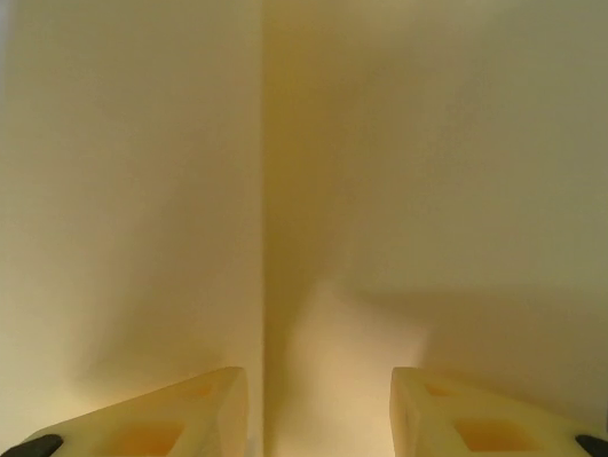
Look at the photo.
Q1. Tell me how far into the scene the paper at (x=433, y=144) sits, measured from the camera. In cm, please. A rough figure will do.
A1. 8

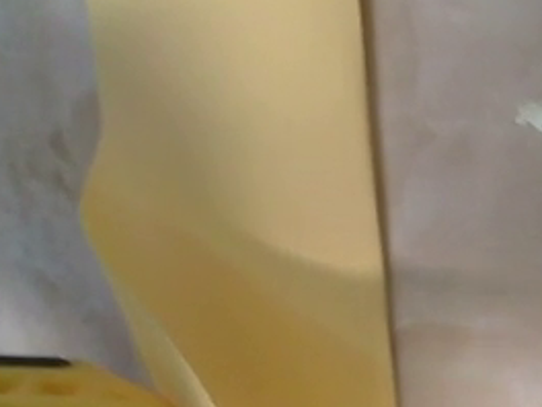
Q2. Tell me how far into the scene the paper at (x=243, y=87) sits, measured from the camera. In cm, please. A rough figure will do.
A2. 15

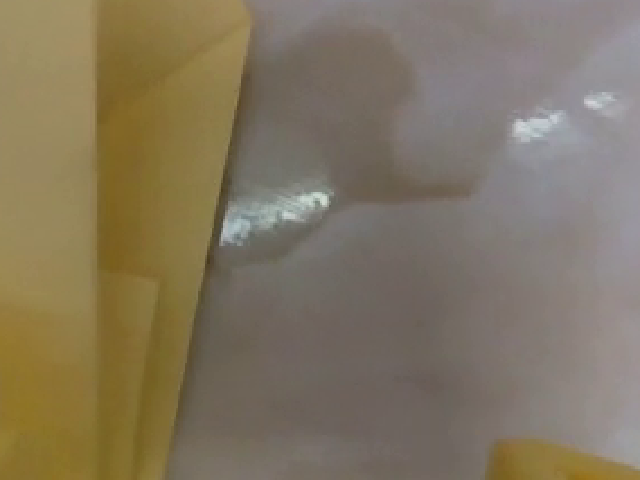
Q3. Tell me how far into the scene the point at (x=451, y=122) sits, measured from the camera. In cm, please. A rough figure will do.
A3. 12

